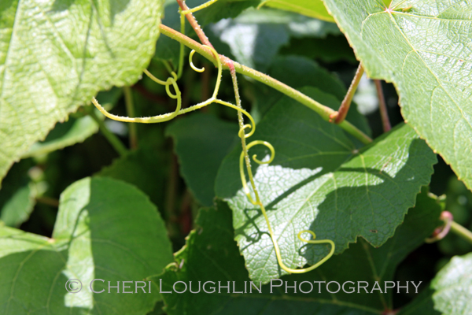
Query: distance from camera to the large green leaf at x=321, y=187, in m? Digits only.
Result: 0.282
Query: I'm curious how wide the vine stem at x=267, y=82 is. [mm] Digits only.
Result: 4
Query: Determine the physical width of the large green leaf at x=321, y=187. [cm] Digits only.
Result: 9.9
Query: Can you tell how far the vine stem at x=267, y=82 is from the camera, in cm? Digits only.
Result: 26.3
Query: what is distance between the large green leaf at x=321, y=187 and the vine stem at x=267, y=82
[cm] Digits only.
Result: 5.9
